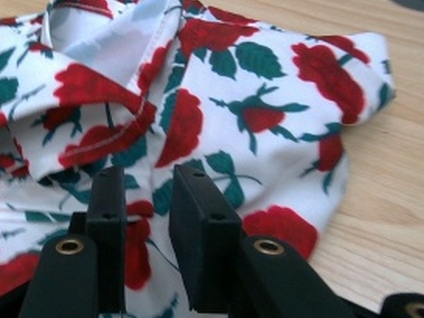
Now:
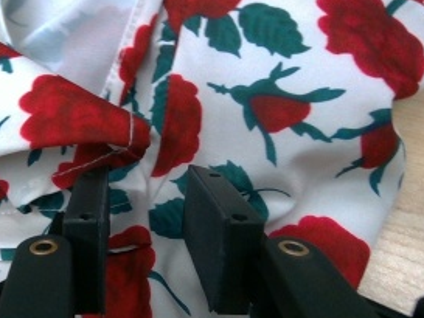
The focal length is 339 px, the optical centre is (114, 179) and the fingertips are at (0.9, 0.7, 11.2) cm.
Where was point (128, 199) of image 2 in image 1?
[136, 181]
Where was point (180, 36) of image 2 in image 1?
[190, 61]
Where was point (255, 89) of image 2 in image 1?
[246, 103]
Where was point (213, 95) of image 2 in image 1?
[213, 107]
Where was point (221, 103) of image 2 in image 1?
[219, 114]
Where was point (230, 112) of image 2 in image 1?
[226, 120]
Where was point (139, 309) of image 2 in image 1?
[140, 267]
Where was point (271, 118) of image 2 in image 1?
[255, 123]
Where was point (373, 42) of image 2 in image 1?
[329, 80]
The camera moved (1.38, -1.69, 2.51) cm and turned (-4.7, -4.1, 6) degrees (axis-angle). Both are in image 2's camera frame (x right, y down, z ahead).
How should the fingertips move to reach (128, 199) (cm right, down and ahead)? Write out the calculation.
Match in image 1: (136, 181)
Lens distortion: small
Corrected for the turn = (136, 181) rotated by (4.7, 4.1, -6) degrees = (159, 149)
Shift in y = 149 - 199 = -50 px
Pixels from centre = 149 - 179 = -30 px
Depth = (focal length × move down - pixels from centre × move ahead) / shift = (339 × (-1.69) - (-30) × 2.51) / (-50) = (-572.91 - (-75.3)) / (-50) = -497.61 / (-50) = 10.0 cm
Right of the camera = (x - centre x) × depth / focal length = (128 - 114) × 10.0 / 339 = 0.4 cm
Down from the camera = (y - centre y) × depth / focal length = (199 - 179) × 10.0 / 339 = 0.6 cm
Offset = (right, down, depth) - fingertips = (0.4, 0.6, 10.0) - (0.9, 0.7, 11.2) = (-0.5, -0.1, -1.2) cm
Between the fingers? yes
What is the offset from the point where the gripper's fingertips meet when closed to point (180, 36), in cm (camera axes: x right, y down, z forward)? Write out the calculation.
Match in image 1: (190, 61)
Lens distortion: small
Corrected for the turn = (190, 61) rotated by (4.7, 4.1, -6) degrees = (204, 17)
Shift in x = 204 - 180 = 24 px
Pixels from centre = 204 - 114 = 90 px
Depth = (focal length × move right - pixels from centre × move ahead) / shift = (339 × 1.38 - 90 × 2.51) / 24 = (467.82 - 225.9) / 24 = 241.92 / 24 = 10.1 cm
Right of the camera = (x - centre x) × depth / focal length = (180 - 114) × 10.1 / 339 = 2.0 cm
Down from the camera = (y - centre y) × depth / focal length = (36 - 179) × 10.1 / 339 = -4.3 cm
Offset = (right, down, depth) - fingertips = (2.0, -4.3, 10.1) - (0.9, 0.7, 11.2) = (1.1, -5.0, -1.1) cm
Between the fingers? no
